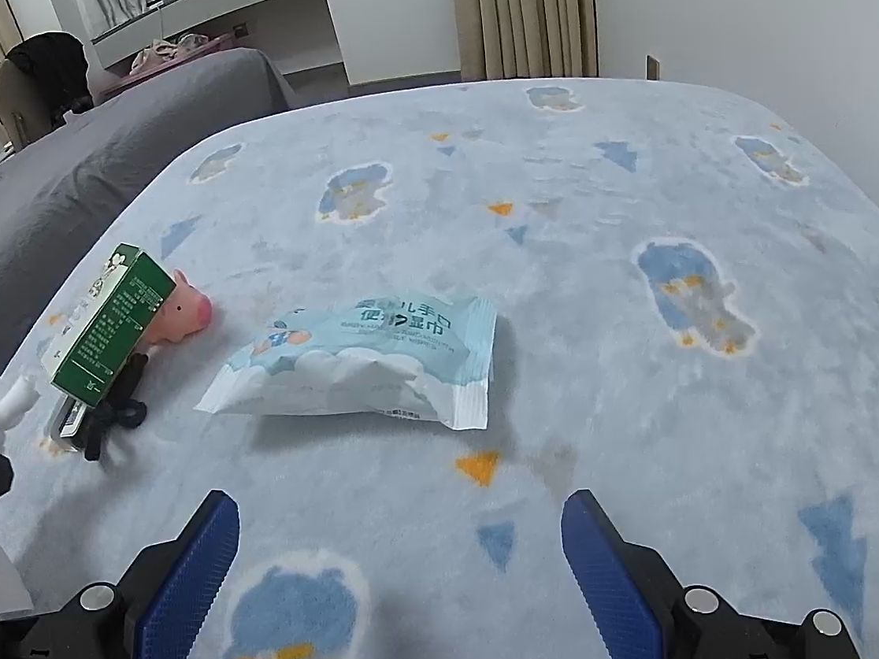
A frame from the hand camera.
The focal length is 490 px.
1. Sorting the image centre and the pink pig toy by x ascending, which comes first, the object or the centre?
the object
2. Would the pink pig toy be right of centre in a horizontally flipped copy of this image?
yes
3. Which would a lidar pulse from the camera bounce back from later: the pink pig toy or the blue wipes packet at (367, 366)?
the pink pig toy
